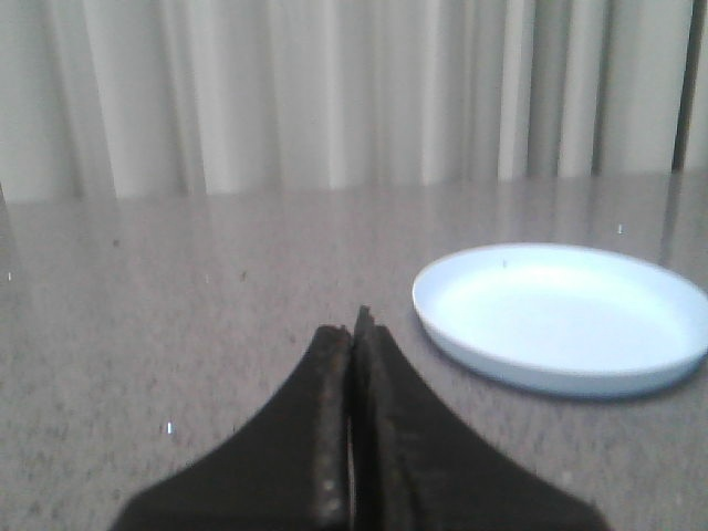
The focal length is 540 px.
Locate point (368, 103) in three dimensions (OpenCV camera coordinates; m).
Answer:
(0.019, -0.191, 0.755)

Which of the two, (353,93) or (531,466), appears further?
(353,93)

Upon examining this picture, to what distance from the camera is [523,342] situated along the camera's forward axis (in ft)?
1.124

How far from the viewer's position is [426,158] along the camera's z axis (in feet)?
2.512

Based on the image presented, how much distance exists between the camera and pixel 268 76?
0.744 metres

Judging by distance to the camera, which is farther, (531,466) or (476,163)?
(476,163)

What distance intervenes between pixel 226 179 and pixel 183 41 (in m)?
0.189

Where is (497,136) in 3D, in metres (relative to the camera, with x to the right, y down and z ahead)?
(0.200, -0.147, 0.764)

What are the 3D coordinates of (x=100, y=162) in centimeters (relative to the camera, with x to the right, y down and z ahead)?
(-36.3, -11.2, 77.8)

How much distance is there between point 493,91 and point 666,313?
460 mm

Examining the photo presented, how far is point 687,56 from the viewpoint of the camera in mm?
736

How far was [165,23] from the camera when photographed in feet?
2.393

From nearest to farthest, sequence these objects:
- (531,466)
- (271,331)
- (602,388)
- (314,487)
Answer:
(314,487) → (531,466) → (602,388) → (271,331)

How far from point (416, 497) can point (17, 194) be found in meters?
0.861

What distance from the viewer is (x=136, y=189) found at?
30.59 inches

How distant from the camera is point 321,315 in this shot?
390 millimetres

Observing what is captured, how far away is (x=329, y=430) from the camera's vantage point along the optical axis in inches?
3.02

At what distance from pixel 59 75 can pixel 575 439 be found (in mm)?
780

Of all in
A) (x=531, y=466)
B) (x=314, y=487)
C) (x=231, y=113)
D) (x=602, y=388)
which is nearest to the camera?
(x=314, y=487)

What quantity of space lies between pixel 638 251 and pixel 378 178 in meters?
0.387

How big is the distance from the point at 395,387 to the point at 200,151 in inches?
29.09

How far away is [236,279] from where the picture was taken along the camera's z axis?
18.18 inches

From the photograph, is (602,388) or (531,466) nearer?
(531,466)
